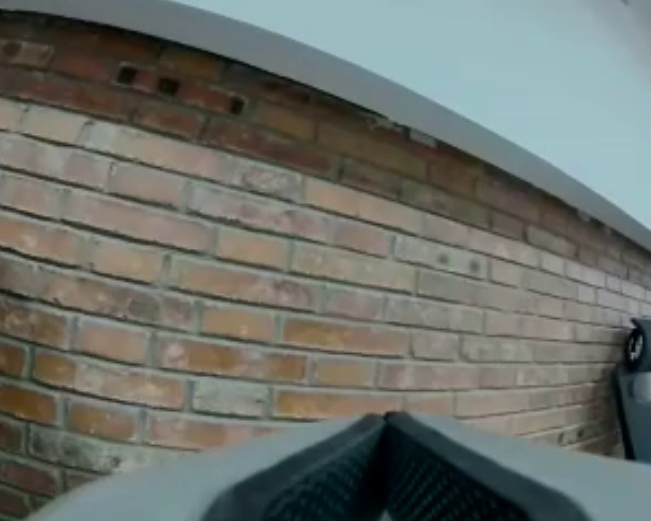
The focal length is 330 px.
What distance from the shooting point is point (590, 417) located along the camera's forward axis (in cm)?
73.3

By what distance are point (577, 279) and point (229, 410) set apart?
0.910 metres

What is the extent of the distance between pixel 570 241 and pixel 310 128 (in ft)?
2.486

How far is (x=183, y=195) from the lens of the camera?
49.6 centimetres

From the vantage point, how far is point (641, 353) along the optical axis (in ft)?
2.222

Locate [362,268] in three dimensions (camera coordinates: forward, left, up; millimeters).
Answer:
(570, -64, -13)

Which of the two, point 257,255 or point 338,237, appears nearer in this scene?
point 257,255

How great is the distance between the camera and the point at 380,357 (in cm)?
56.1

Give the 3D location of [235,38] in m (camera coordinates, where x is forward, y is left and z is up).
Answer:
(0.441, 0.143, 0.327)

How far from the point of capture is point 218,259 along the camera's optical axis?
50.2 cm

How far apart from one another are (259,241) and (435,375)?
404 mm

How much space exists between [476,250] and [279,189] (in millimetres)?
421

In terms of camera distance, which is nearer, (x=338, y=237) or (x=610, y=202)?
(x=338, y=237)

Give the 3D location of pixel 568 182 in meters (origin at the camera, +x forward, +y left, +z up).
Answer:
(0.613, -0.545, 0.181)

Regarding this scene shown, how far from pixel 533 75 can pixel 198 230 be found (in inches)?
29.71

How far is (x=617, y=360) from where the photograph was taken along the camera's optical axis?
0.800 meters

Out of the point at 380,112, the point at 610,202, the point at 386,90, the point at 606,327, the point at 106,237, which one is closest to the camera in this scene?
the point at 106,237

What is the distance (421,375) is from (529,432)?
0.373 m

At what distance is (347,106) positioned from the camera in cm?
59.2

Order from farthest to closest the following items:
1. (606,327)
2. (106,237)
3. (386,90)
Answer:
(606,327)
(386,90)
(106,237)

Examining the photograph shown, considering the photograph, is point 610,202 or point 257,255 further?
point 610,202

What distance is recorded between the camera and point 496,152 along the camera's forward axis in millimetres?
583

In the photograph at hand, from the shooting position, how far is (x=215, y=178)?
0.513 meters
